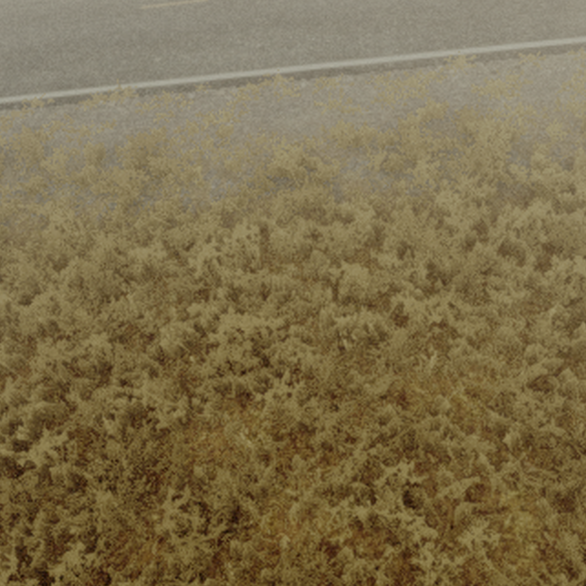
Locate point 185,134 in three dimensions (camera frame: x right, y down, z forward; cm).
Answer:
(-202, -303, 1068)

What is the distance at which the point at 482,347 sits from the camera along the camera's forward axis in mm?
7211

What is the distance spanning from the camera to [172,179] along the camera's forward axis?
32.0 ft

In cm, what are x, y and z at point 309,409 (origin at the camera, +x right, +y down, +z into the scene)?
(19, 121, 673)

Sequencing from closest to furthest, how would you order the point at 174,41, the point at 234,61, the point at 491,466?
the point at 491,466 < the point at 234,61 < the point at 174,41

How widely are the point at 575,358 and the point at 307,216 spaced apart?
4.17m

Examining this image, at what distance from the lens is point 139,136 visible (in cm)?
978

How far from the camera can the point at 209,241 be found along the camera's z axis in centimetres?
894

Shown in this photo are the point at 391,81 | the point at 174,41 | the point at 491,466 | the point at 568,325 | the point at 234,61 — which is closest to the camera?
the point at 491,466

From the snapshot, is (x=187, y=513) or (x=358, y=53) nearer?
(x=187, y=513)

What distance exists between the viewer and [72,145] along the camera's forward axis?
11.0m

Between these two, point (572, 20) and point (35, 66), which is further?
point (35, 66)

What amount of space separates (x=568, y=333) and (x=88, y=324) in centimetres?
581

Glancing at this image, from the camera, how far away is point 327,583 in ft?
20.0

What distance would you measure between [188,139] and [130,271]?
3203 millimetres

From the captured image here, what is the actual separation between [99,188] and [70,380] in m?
3.53

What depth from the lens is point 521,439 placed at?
651 cm

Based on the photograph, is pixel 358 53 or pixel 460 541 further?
pixel 358 53

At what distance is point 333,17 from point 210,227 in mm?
6660

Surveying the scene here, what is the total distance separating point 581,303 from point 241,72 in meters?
7.84

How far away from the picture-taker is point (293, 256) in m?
8.59

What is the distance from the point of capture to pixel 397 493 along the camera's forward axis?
20.1 ft

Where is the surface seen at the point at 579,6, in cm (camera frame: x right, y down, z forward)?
(597, -594, 1114)
